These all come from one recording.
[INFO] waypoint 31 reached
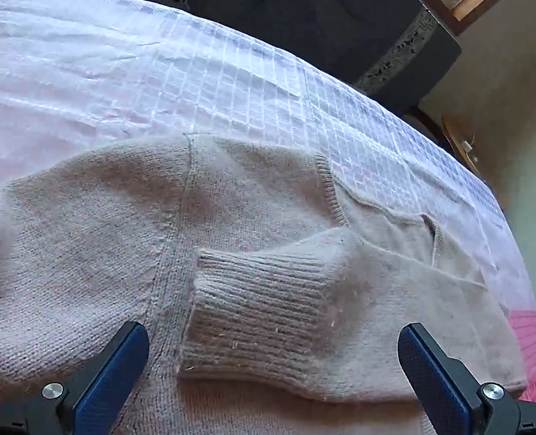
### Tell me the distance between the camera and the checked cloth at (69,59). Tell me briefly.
Estimated at 16.0 cm.

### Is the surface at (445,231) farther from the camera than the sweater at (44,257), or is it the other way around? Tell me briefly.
That would be the surface at (445,231).

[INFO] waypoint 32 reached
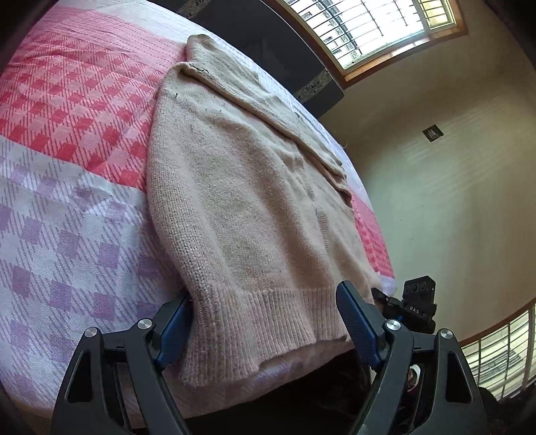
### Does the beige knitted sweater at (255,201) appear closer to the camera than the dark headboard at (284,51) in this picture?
yes

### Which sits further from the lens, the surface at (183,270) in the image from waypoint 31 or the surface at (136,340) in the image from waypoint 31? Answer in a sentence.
The surface at (183,270) in the image from waypoint 31 is the farther one.

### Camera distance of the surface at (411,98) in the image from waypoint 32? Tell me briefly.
139.0 cm, roughly.

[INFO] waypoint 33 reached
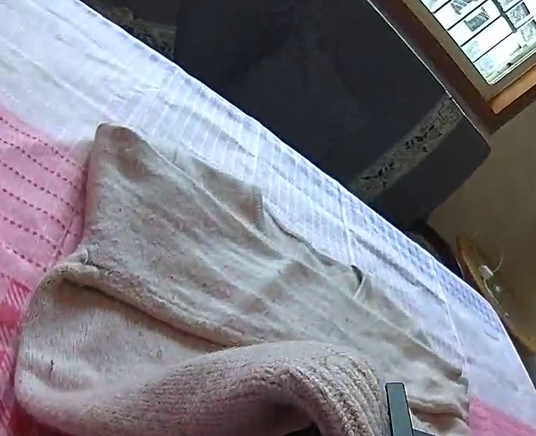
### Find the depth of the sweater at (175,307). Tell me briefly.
Roughly 29.5 cm.

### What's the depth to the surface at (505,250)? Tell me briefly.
I'd estimate 194.8 cm.

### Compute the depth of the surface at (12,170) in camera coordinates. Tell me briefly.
I'd estimate 28.5 cm.

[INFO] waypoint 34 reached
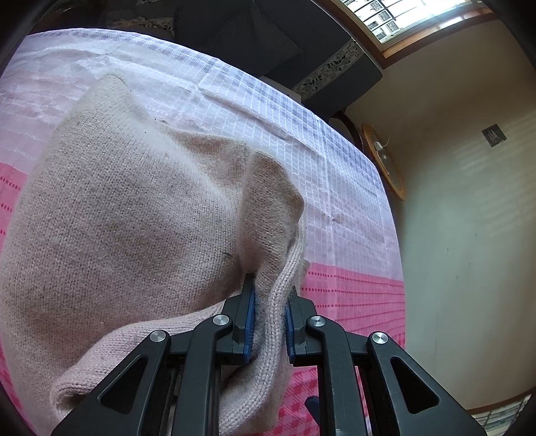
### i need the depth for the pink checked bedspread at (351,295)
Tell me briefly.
28.8 cm from the camera.

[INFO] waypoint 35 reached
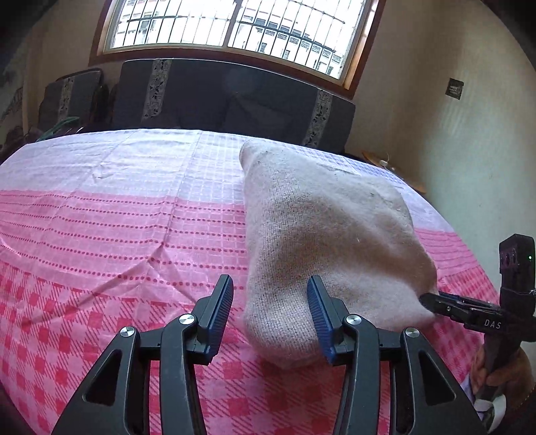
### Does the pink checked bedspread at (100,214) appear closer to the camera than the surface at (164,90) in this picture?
yes

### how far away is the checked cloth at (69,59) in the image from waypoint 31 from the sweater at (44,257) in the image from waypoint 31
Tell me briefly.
About 14.4 cm apart.

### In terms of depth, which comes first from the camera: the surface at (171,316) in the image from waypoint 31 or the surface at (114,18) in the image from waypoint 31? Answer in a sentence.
The surface at (171,316) in the image from waypoint 31 is nearer.

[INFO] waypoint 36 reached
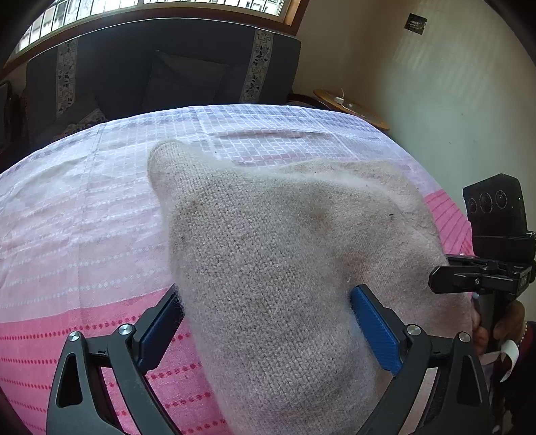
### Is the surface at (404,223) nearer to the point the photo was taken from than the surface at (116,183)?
yes

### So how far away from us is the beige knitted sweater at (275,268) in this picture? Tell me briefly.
Somewhere near 7.6 cm.

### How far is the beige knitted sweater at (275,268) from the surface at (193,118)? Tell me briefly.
I get 29.6 cm.

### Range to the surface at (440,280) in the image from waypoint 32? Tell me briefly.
The depth is 114.5 cm.

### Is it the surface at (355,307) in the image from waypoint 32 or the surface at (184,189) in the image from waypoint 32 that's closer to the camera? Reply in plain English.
The surface at (355,307) in the image from waypoint 32, I think.

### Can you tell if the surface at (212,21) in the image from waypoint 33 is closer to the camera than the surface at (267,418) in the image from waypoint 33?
no

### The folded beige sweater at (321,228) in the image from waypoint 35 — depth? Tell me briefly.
I'd estimate 14.9 cm.

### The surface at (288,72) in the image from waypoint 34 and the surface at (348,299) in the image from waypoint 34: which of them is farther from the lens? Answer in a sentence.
The surface at (288,72) in the image from waypoint 34 is further.

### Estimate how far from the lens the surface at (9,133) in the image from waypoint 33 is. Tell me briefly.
30.3 cm, roughly.

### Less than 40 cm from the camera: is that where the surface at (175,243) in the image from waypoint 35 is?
yes

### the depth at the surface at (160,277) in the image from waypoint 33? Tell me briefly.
Roughly 30.2 cm from the viewpoint.

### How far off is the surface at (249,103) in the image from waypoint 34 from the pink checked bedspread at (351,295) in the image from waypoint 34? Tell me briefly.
Estimated: 33.2 cm.

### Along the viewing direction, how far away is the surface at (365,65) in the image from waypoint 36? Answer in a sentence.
The camera is 118.3 cm from the surface at (365,65) in the image from waypoint 36.

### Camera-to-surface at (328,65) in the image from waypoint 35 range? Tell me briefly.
Its depth is about 123.1 cm.

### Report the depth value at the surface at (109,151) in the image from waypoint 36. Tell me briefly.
19.4 cm from the camera.

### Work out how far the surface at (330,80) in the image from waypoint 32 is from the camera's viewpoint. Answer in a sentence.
The camera is 117.9 cm from the surface at (330,80) in the image from waypoint 32.

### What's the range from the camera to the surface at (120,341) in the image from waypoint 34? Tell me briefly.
6.7 cm, roughly.

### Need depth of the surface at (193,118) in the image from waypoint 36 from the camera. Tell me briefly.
Maybe 28.4 cm.

